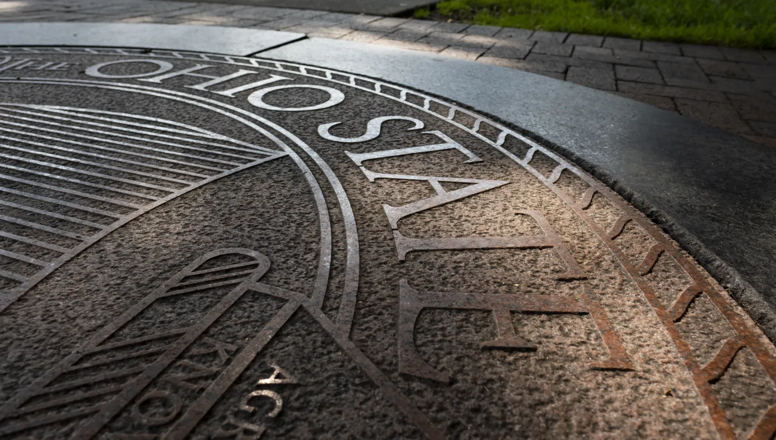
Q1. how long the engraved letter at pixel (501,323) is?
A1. Approximately 200 mm.

